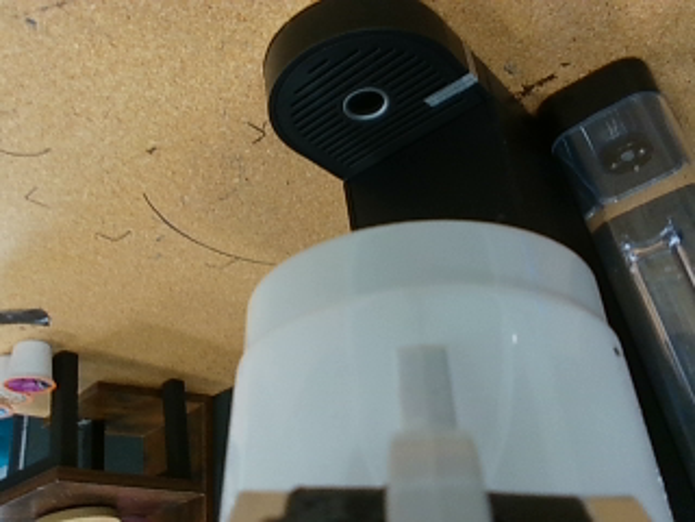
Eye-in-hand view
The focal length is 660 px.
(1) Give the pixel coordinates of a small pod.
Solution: [27, 377]
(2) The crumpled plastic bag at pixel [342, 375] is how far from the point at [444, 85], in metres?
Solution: There isn't a crumpled plastic bag in this view.
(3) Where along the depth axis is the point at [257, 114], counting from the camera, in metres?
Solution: Roughly 0.438 m.
